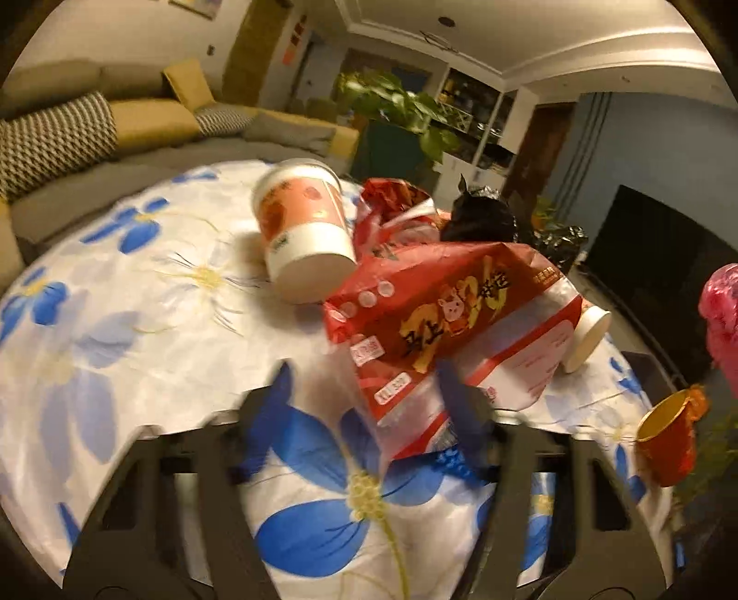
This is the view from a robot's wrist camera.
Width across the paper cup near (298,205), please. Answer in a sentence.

The true width of the paper cup near (298,205) is 5 centimeters.

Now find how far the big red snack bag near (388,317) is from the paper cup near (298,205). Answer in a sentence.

distance from the paper cup near (298,205) to the big red snack bag near (388,317) is roughly 10 centimeters

